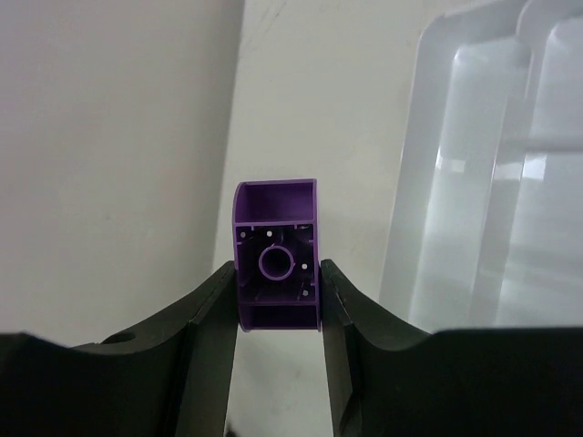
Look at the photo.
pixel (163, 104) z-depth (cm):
61.0
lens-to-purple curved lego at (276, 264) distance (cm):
13.7
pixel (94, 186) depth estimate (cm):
56.8
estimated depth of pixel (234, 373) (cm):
54.9
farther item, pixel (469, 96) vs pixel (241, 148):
pixel (241, 148)
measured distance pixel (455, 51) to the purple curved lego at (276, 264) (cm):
22.6
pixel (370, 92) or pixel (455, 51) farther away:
pixel (370, 92)
